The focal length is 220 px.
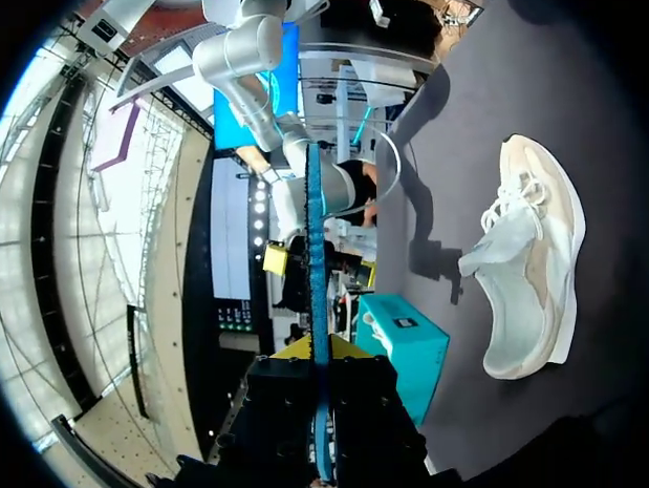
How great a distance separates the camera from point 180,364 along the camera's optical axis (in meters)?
4.331

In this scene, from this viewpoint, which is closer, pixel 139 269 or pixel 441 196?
pixel 441 196

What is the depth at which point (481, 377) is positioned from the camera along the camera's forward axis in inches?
10.44

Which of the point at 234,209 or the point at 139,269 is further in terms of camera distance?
the point at 234,209

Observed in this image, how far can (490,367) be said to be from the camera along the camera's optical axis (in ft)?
0.487

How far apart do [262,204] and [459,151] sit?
6.487m

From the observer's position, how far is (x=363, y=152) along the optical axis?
444.5 centimetres

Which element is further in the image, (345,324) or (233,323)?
(233,323)

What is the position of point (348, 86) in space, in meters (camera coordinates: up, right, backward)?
(2.120, 0.322, -2.430)

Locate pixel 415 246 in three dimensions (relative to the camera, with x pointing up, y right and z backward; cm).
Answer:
(-0.5, 26.6, -60.9)

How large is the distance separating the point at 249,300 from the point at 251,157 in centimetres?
426.6

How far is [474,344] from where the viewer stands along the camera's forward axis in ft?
1.020

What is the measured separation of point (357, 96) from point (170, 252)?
17.856 feet

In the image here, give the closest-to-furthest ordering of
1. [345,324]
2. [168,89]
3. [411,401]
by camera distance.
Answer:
[411,401] → [345,324] → [168,89]

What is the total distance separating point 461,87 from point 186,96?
3.924 meters

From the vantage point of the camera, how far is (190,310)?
5.112m

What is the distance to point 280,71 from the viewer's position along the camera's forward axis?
3.987ft

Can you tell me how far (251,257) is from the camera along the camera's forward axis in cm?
635.8

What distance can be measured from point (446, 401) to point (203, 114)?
4775mm

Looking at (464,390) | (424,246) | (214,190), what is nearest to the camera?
(464,390)

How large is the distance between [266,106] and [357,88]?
2795 mm

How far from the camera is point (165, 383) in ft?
13.193

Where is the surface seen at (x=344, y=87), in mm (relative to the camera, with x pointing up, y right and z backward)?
(1782, 225, -2067)
